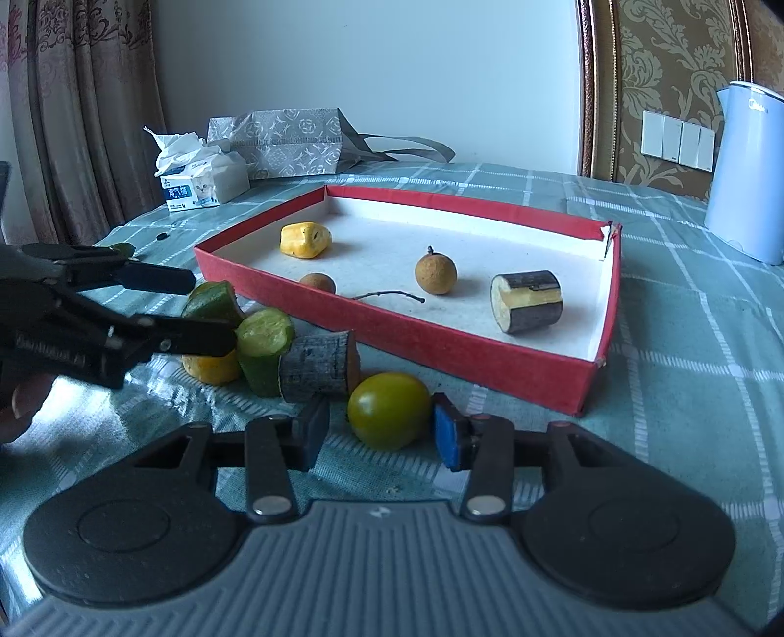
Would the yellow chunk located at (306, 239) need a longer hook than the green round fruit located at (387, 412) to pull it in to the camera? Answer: yes
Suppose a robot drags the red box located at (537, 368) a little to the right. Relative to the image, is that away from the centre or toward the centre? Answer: away from the centre
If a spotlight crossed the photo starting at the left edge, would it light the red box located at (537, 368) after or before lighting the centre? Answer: after
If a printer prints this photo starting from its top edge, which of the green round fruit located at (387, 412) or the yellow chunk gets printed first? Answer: the yellow chunk
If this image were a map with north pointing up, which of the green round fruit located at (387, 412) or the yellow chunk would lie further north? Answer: the yellow chunk
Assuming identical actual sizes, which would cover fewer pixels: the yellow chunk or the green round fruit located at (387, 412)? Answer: the yellow chunk
